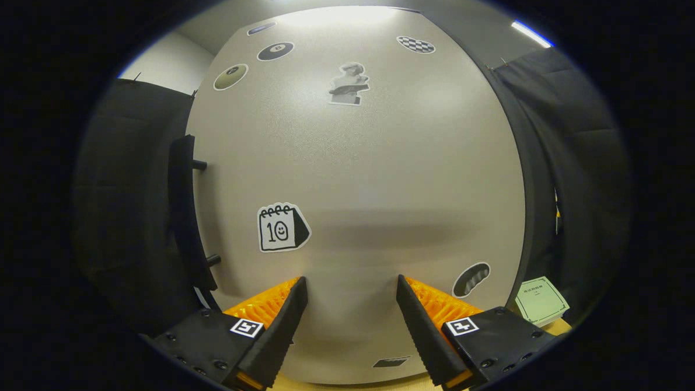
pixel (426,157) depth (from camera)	0.151m.
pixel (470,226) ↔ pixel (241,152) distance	0.231m.
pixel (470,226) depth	0.148m.
